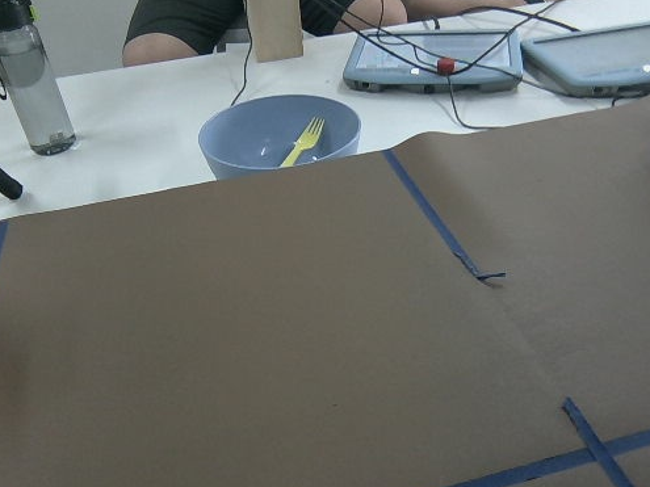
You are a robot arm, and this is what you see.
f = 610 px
Q1. Less than 50in from the camera: is that where the spot at (170, 318) is?
A1. yes

Q2. Depth reading at the spot at (309, 127)?
A2. 31.7in

Q3. how about the spot at (648, 133), is it farther than 33in from the camera
A3. no

Q4. Report the depth value at the spot at (511, 470).
A4. 14.1in

Q5. What's the camera depth reading for the spot at (506, 416)?
A5. 15.3in

Q6. What distance is the spot at (328, 482) from the camera at?
A6. 14.2in

Q7. the depth at the spot at (468, 372)?
A7. 16.5in

Q8. How much distance lies between the spot at (506, 416) and the spot at (328, 482), point to point?
A8. 4.8in

